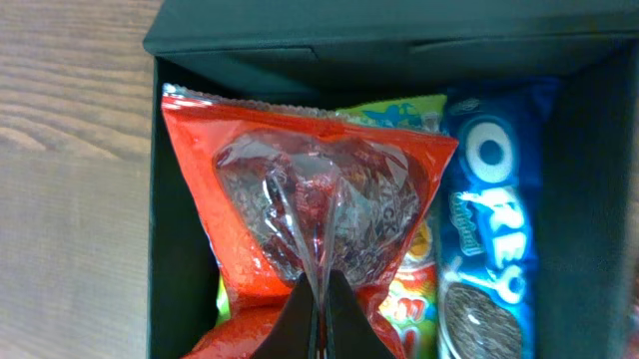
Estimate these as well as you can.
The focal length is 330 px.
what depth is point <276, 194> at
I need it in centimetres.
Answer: 10.1 centimetres
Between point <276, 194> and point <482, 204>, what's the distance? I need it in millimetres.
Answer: 106 millimetres
